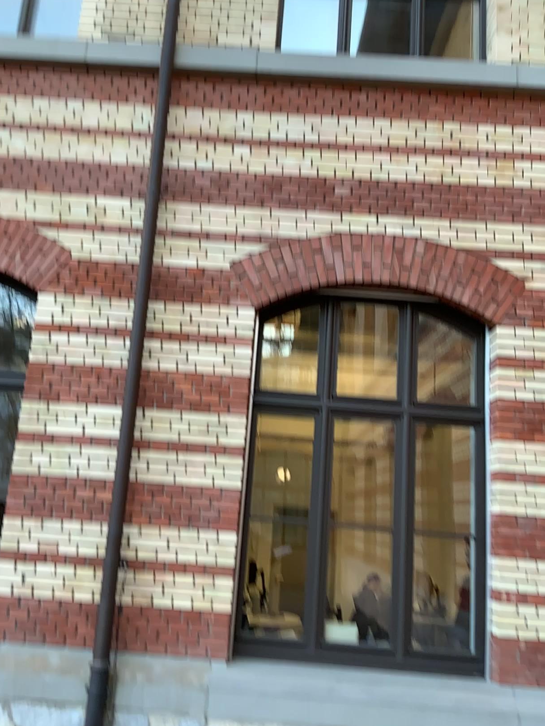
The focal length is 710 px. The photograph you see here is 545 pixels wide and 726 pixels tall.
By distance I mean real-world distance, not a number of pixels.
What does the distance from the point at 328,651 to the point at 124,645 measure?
4.32 feet

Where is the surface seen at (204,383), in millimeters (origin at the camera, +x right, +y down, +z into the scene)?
(-469, 142, 4894)

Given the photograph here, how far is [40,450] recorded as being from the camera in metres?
4.79

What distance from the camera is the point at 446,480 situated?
5.03m

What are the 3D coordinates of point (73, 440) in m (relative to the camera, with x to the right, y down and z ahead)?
(-1.35, 0.53, 4.81)

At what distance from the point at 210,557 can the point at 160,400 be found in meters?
1.10

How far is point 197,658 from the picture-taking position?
452 centimetres

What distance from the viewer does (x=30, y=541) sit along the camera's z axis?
468 centimetres

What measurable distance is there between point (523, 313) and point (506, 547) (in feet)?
5.23

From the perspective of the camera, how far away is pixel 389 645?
15.5 feet

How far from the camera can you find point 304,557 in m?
4.94

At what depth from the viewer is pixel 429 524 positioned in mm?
5028

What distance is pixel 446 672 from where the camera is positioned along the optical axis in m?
4.59

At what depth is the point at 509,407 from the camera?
4922mm

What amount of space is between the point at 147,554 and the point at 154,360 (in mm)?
1304

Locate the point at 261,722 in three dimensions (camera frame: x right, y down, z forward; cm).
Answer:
(-7, 219, 437)

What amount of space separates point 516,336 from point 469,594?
1.79 m

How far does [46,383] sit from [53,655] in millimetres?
1756
